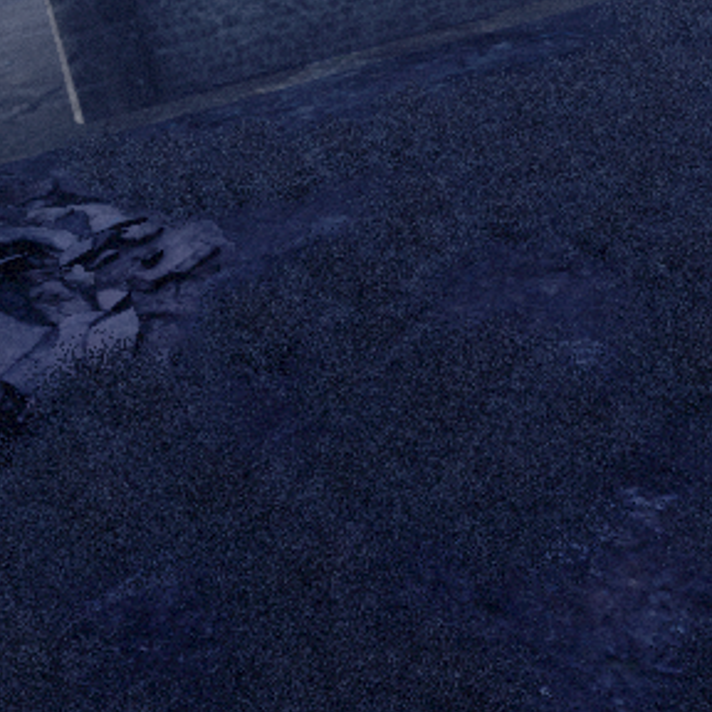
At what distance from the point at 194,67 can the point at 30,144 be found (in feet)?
10.0

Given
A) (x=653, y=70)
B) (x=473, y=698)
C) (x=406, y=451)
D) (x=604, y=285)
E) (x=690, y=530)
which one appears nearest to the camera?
(x=473, y=698)

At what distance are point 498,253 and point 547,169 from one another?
33.8 inches

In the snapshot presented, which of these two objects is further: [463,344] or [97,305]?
[97,305]

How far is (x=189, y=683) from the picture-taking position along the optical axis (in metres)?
3.64

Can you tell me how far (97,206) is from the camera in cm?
947

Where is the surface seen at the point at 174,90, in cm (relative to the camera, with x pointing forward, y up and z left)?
(1360, 452, 318)

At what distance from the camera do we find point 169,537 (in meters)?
4.51

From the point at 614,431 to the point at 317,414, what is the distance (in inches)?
66.5

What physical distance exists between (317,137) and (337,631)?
7.08m

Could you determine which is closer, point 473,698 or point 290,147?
point 473,698

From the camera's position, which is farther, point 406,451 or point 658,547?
point 406,451

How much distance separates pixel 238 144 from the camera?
9.72 metres

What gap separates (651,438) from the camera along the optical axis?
15.9 ft

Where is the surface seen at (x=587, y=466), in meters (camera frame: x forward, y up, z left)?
(4.70, -0.63, -1.24)

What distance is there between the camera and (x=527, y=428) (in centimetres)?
494

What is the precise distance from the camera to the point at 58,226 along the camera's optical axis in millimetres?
8907

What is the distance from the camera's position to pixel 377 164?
916cm

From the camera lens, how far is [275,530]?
181 inches

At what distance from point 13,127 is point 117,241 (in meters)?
6.74

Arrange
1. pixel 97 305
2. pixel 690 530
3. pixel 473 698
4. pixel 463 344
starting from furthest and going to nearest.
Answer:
1. pixel 97 305
2. pixel 463 344
3. pixel 690 530
4. pixel 473 698

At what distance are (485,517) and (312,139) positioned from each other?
6135 mm

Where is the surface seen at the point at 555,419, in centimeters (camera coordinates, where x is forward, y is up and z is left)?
(495, -39, -112)
